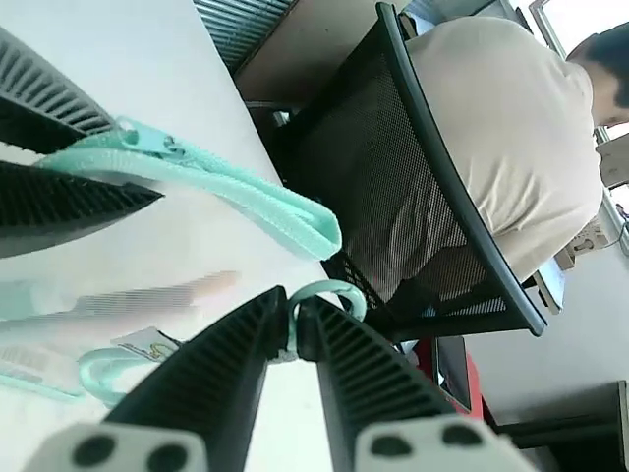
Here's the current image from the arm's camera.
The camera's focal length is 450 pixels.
> the camera and the surface at 78,65 more than 100 cm apart? Format: JSON
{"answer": false}
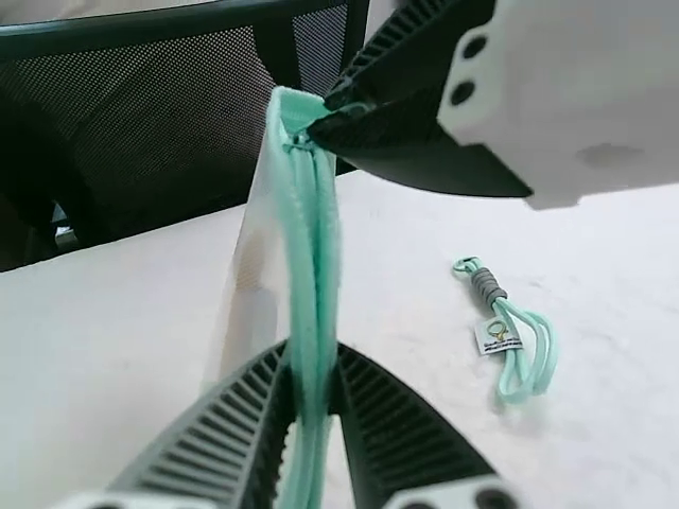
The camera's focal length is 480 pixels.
> the camera and the surface at 535,399 more than 40 cm apart? Format: JSON
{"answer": false}
